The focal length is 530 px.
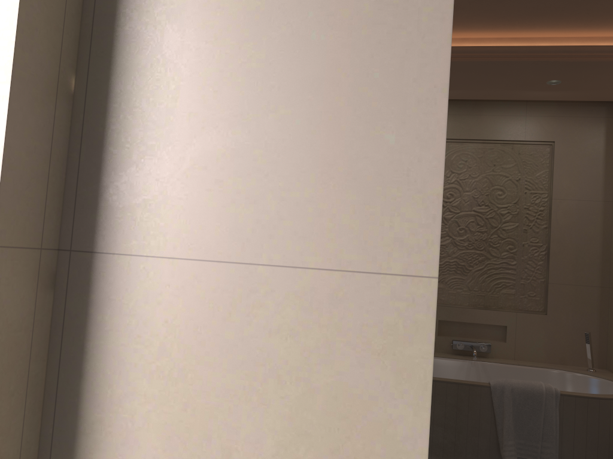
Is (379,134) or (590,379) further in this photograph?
(590,379)

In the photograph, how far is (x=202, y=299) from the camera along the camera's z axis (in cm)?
65

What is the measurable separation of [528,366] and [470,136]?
5.86ft

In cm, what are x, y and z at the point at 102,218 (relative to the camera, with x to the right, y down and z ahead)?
(-26, -1, 68)

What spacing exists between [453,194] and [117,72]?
3783 millimetres

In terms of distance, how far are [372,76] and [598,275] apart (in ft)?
13.0

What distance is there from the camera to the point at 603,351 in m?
3.90

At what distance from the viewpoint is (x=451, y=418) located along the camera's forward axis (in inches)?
120

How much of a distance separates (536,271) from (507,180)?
2.40 feet

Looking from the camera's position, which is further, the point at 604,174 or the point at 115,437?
the point at 604,174

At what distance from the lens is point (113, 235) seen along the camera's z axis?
675mm

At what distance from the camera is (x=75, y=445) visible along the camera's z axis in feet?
2.17

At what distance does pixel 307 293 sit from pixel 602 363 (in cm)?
403

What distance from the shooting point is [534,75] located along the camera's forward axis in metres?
3.48

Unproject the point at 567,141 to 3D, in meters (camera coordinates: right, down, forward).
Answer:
(1.99, -0.67, 4.05)

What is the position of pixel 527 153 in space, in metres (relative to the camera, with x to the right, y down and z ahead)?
(1.71, -0.59, 4.12)

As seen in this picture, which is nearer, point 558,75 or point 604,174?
point 558,75

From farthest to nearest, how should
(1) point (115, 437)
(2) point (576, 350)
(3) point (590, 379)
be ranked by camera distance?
(2) point (576, 350)
(3) point (590, 379)
(1) point (115, 437)

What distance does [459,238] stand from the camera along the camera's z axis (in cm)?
418

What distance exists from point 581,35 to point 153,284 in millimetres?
3379

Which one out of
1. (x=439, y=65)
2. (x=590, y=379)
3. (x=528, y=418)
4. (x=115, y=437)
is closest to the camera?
(x=439, y=65)

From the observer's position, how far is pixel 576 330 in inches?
155

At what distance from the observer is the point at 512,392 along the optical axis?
297 centimetres
